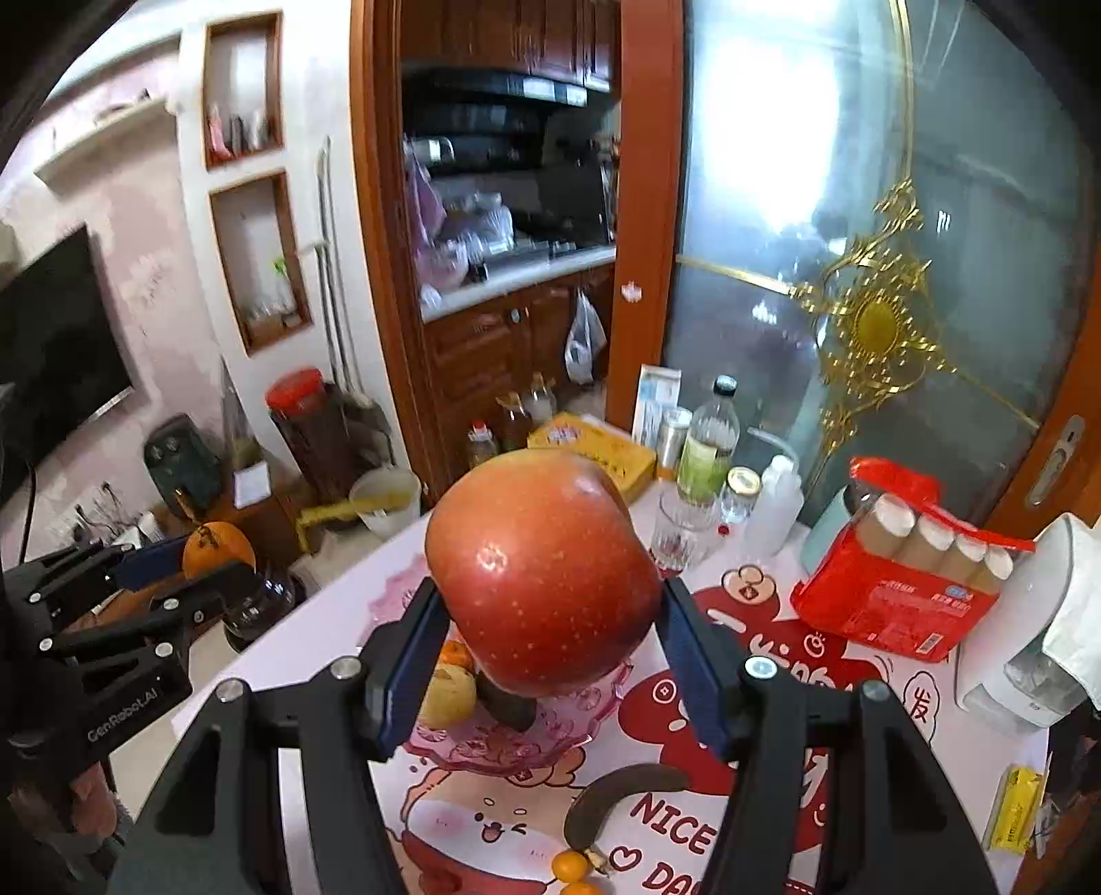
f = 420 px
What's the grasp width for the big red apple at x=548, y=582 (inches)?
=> Somewhere near 2.0in.
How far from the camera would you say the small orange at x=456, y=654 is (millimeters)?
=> About 400mm.
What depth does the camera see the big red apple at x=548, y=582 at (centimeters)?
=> Estimated at 9.1cm.
